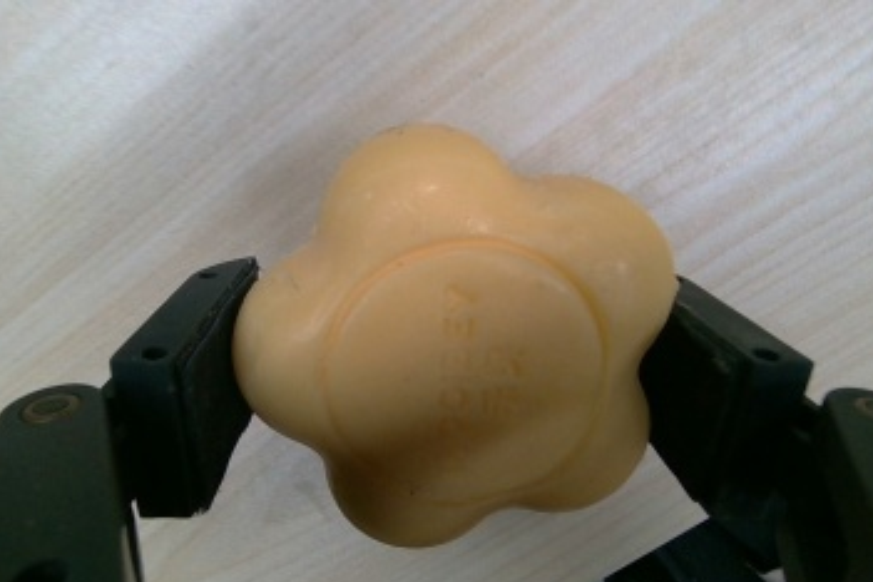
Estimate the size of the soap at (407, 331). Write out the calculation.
Physical span ≈ 6.6 cm
Opposite edges: (263, 278), (648, 420)
Span in pixels = √((648 - 263)² + (420 - 278)²) = 410 px
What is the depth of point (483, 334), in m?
0.07
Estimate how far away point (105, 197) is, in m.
0.12
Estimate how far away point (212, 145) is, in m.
0.12
